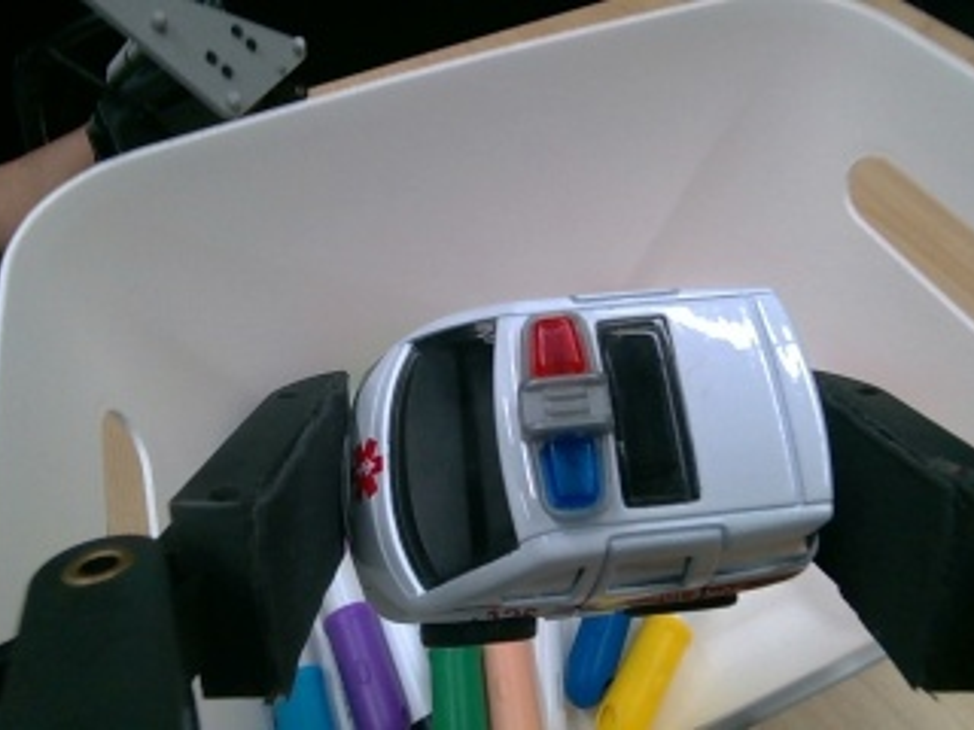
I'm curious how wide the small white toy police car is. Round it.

4cm

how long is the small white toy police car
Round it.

6cm

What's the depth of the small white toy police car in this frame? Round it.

7cm

